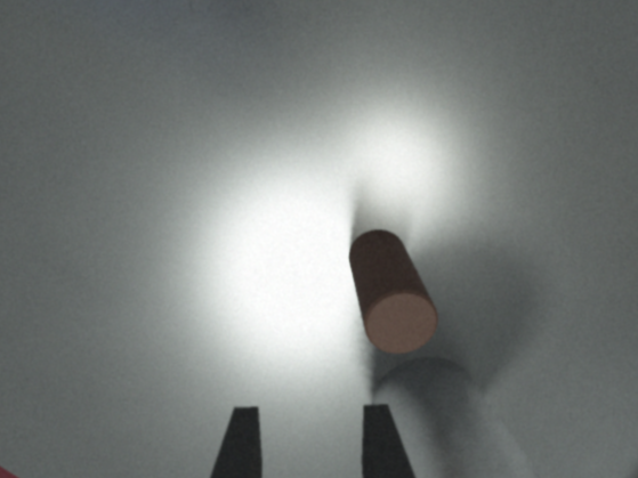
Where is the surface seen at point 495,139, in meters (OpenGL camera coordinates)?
(0.067, 0.038, -0.194)

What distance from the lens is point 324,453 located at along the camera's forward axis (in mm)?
254

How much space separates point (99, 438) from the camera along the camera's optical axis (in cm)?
24.3

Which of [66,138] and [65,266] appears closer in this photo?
[66,138]

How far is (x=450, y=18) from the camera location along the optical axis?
0.176 metres

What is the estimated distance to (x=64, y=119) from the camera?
18.3 centimetres

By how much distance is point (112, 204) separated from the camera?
197mm

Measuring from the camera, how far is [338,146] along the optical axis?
192 mm

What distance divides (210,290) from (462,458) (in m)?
0.114

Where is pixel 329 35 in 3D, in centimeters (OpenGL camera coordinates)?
(0.4, 7.1, -17.6)

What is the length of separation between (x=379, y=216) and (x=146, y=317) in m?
0.108

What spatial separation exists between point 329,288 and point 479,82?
0.100 metres

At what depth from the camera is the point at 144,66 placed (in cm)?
17.7

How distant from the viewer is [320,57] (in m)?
0.179

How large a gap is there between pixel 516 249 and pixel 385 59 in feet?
0.314

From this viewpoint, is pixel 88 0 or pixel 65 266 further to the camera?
pixel 65 266

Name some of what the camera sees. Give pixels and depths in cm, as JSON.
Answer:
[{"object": "cylinder", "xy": [390, 293], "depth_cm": 16.1}]
